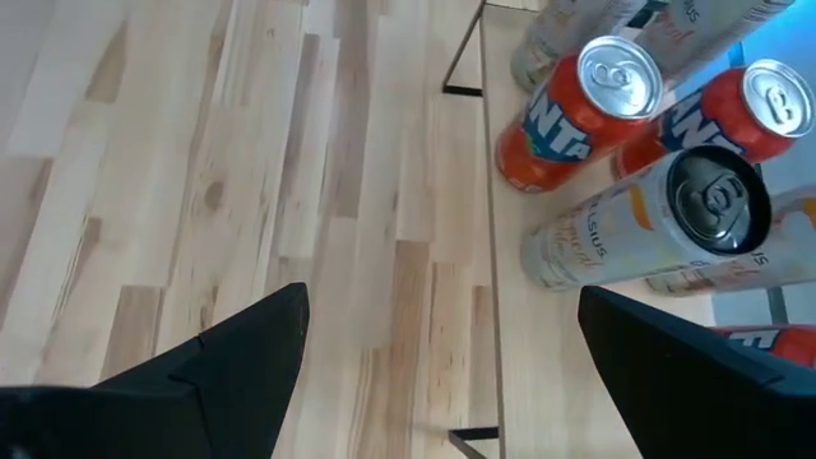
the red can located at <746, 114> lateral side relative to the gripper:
right
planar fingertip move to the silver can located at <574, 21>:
right: 0.103m and up: 0.092m
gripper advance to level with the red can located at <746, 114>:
0.166m
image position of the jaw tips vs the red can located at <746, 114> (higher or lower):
lower
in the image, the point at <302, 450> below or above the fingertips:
below
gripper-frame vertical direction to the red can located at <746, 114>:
up
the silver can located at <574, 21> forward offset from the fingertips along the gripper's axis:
0.231m
